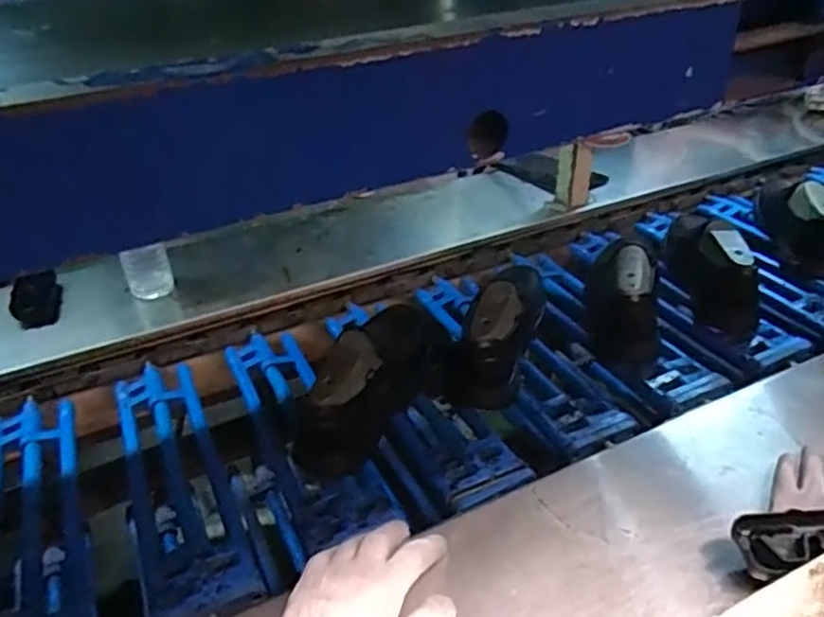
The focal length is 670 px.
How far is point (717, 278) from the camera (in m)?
0.89
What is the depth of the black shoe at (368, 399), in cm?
74.9
